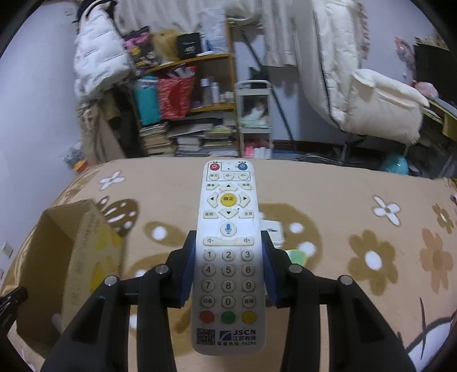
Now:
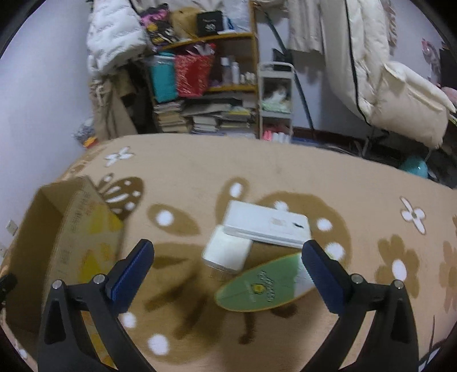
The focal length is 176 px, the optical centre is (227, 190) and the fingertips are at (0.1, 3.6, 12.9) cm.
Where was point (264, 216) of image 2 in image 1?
[243, 224]
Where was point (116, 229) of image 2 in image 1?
[118, 245]
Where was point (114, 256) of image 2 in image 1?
[117, 268]
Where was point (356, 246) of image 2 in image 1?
[327, 243]
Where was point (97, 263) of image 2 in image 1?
[104, 273]
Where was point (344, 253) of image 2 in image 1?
[316, 250]
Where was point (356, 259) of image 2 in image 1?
[328, 254]
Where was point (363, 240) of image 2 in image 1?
[334, 237]
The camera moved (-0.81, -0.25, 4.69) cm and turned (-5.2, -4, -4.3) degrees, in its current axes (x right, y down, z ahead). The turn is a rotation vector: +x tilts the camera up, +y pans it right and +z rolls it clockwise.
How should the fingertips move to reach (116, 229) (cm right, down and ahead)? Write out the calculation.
Match in image 1: (118, 245)
Lens distortion: too large to triangulate
Depth ~ 22.4 cm
Right of the camera ~ -16.7 cm
Down from the camera ~ 6.0 cm
From the fingertips = (right, down, depth) - fingertips = (-16.7, 6.0, 22.4) - (0.1, 3.6, 12.9) = (-16.8, 2.4, 9.5) cm
Between the fingers? no
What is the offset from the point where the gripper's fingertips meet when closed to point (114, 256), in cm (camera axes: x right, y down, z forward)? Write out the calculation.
Match in image 1: (117, 268)
Lens distortion: too large to triangulate
Depth ~ 20.1 cm
Right of the camera ~ -16.2 cm
Down from the camera ~ 9.5 cm
From the fingertips = (right, down, depth) - fingertips = (-16.2, 9.5, 20.1) - (0.1, 3.6, 12.9) = (-16.3, 5.9, 7.2) cm
Between the fingers? no
